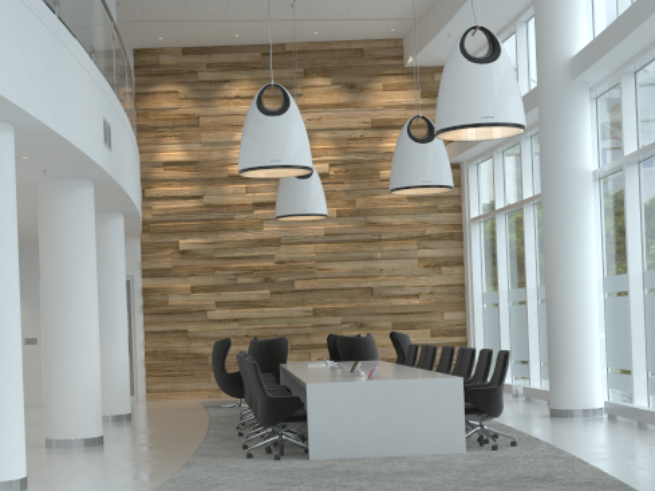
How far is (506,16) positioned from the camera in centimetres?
1956

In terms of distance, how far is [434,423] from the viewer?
11297 millimetres

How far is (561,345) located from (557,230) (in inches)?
58.1

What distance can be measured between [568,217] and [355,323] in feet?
25.9

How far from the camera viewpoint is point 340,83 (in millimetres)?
22904

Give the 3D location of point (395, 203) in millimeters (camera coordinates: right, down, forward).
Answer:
(1293, -792, 22778)

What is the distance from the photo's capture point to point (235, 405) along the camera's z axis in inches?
763

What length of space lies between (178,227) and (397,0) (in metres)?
5.90

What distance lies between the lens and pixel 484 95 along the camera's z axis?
446 inches

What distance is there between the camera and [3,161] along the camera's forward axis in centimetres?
985

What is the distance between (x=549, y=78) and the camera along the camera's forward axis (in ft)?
51.0

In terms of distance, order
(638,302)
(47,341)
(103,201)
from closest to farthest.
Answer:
(47,341) → (638,302) → (103,201)

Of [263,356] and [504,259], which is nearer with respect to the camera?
[263,356]

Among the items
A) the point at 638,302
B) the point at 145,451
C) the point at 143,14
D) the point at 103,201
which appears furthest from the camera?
the point at 143,14

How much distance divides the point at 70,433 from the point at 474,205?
11182 millimetres

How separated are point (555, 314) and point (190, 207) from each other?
362 inches

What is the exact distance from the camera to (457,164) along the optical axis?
75.1ft

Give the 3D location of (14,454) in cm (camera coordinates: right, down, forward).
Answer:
(-260, 173, 969)

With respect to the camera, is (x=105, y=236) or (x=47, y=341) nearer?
(x=47, y=341)

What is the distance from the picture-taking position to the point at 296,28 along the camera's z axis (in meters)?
21.9

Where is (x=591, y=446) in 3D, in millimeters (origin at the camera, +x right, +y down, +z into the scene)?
(2598, 1977, 11734)

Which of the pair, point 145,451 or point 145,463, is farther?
point 145,451

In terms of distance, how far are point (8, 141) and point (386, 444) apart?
4456 mm
